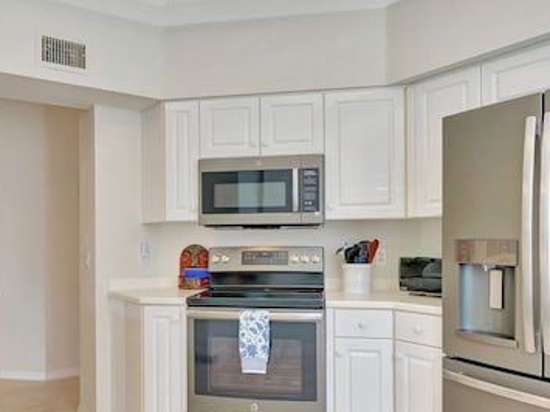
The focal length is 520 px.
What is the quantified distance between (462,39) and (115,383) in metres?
2.87

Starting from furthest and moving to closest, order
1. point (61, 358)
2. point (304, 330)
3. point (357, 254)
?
point (61, 358), point (357, 254), point (304, 330)

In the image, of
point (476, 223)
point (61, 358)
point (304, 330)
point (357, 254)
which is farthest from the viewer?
point (61, 358)

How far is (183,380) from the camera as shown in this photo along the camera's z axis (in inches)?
113

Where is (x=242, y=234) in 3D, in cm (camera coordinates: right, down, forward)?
(-23, 20, 357)

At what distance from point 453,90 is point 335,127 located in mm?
680

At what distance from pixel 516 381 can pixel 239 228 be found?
198cm

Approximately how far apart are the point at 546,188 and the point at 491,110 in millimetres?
424

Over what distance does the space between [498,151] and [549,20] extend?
67 centimetres

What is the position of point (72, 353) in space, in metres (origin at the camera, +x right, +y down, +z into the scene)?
(-1.90, 1.39, 4.59)

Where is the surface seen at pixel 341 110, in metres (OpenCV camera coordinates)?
(0.39, -0.57, 3.23)

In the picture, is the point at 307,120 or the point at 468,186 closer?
the point at 468,186

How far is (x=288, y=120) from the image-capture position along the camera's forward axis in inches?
129

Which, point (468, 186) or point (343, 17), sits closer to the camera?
point (468, 186)

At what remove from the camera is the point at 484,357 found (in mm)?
2185

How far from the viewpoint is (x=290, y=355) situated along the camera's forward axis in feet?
9.22

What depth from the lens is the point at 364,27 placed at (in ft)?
10.5

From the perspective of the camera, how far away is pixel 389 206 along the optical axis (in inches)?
123

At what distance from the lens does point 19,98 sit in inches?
125

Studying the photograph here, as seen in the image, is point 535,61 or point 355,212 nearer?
point 535,61

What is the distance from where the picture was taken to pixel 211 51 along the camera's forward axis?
3317 millimetres

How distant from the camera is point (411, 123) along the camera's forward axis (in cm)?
312

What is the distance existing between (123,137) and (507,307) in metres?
2.54
